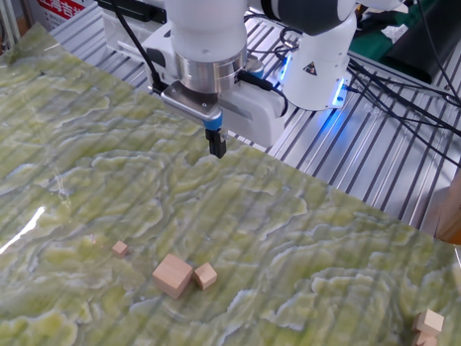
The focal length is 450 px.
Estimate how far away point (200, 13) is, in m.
0.436
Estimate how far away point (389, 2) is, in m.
0.853
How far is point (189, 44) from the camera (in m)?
0.476
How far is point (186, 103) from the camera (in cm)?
60.4
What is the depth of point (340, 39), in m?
0.970
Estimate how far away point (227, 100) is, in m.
0.546
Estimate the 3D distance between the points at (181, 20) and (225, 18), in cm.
4.4
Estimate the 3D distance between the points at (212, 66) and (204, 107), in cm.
10.1
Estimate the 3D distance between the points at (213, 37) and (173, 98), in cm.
16.8
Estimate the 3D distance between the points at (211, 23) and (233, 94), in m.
0.108
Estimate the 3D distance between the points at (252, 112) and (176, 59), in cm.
10.6
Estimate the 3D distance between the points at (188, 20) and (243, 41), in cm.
7.5
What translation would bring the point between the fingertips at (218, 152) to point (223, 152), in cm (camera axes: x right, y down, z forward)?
0.8, 0.0, -0.9
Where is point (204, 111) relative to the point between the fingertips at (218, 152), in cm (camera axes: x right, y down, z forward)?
-1.4, -5.1, -9.3
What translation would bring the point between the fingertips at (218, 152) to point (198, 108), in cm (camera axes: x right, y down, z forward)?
-2.2, -5.5, -9.0
